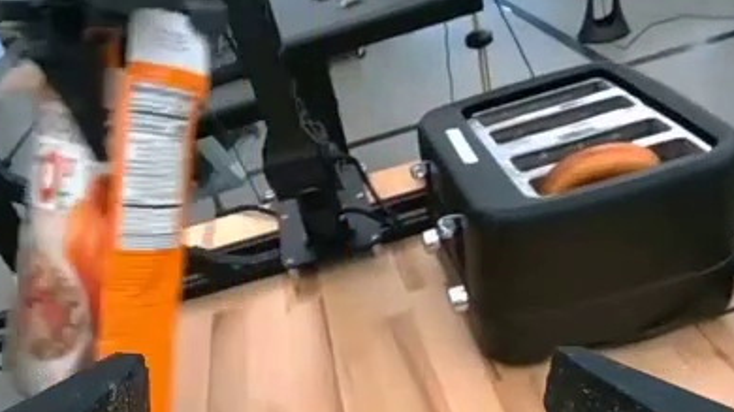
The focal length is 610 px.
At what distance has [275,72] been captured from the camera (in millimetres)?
640

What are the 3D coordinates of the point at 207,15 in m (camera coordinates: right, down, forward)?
(-0.102, -0.121, 0.392)

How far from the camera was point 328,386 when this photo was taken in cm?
59.1

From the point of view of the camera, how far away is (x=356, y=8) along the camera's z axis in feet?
3.842

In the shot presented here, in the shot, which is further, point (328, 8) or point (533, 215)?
point (328, 8)

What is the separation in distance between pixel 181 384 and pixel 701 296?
503mm

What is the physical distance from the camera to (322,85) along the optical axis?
3.786 ft

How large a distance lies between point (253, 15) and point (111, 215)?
0.306m

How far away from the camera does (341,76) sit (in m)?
3.832

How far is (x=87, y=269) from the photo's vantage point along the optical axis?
15.41 inches

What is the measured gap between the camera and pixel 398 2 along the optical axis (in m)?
1.133

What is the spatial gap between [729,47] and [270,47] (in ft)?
9.788

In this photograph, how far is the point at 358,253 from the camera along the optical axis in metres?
0.759

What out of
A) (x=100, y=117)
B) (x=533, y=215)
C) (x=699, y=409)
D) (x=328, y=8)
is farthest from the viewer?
(x=328, y=8)

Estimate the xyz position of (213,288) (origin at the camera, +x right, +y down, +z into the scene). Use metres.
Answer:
(-0.197, 0.106, 0.762)

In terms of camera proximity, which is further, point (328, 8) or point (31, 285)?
point (328, 8)

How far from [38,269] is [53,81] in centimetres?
13.1

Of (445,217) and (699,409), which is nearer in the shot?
(699,409)

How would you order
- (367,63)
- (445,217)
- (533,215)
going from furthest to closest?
(367,63) > (445,217) > (533,215)

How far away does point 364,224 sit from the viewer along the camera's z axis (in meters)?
0.777

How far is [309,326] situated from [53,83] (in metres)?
0.393

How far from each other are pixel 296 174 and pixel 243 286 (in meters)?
0.170

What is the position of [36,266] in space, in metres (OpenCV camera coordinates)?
(-0.231, 0.041, 0.402)
